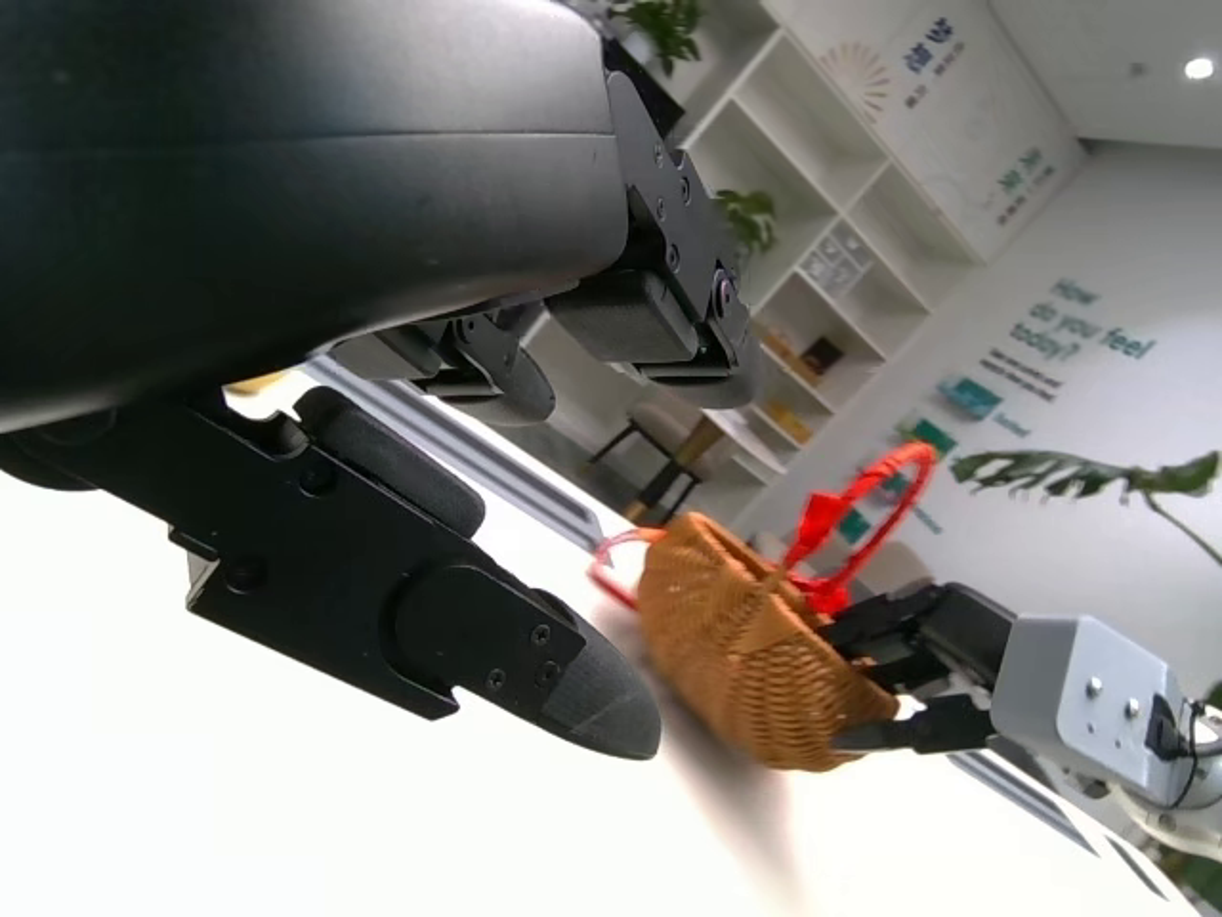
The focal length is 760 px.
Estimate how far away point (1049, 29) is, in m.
3.12
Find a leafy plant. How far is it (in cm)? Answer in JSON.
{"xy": [749, 214], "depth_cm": 373.2}
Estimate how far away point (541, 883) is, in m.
0.29
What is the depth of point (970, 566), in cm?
297.8
